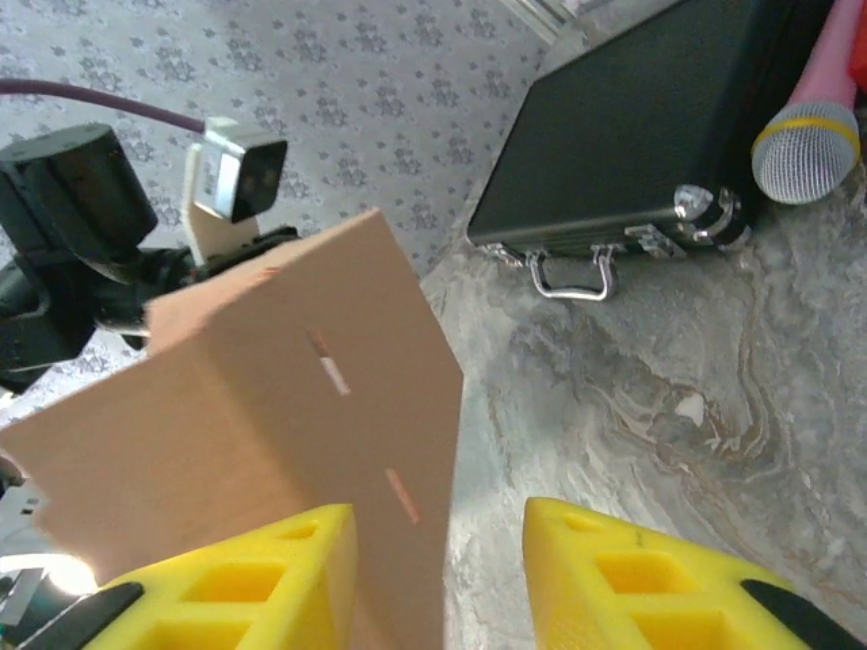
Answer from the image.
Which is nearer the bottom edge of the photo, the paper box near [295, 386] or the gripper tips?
the gripper tips
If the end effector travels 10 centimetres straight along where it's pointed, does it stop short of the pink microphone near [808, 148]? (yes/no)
yes
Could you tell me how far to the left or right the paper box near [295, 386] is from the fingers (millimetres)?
32 millimetres to the left
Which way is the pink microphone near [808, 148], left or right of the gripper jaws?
right
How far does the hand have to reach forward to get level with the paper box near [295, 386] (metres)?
0.030 metres
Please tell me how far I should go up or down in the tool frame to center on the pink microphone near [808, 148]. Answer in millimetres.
38 millimetres up
